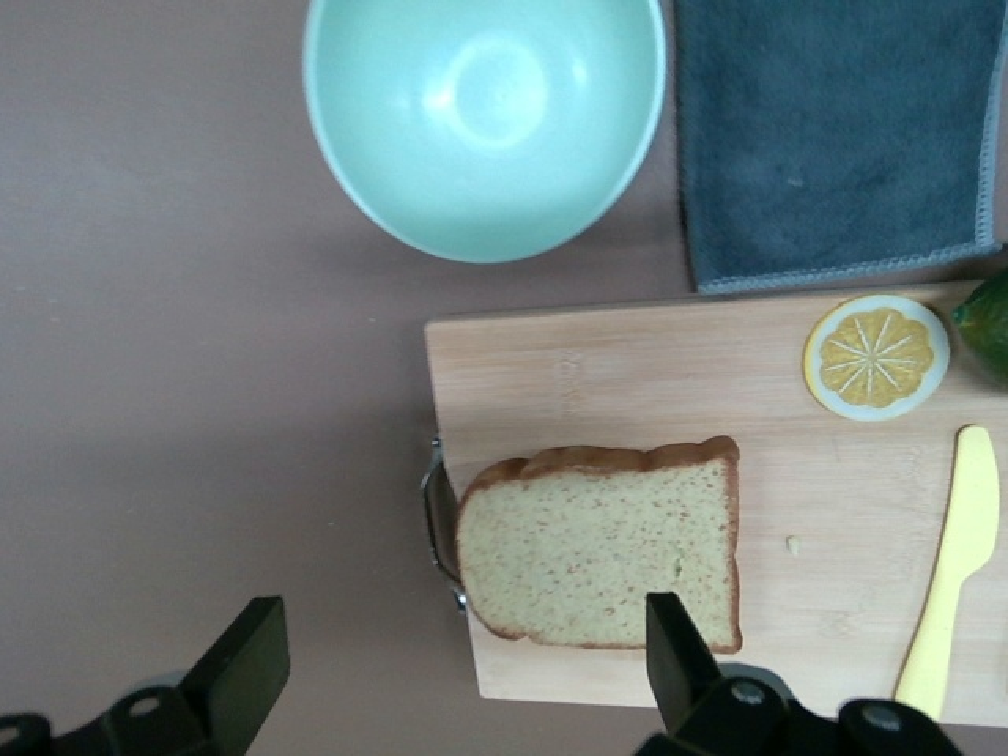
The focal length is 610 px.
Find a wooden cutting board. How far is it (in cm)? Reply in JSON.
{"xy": [646, 377], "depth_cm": 29.2}
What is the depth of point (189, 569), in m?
0.394
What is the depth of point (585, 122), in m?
0.248
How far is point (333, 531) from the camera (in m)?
0.365
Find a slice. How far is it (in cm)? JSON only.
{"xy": [575, 531], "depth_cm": 30.7}
